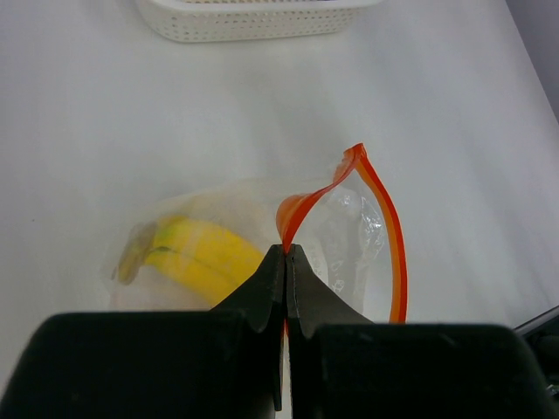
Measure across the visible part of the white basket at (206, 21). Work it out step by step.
Actual size ~ 26.8 cm
Opposite edges: (146, 21), (350, 21)
Size in pixels = 350 - 146 = 204 px
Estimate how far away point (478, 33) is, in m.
0.61
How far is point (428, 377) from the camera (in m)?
0.03
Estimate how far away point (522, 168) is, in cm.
56.5
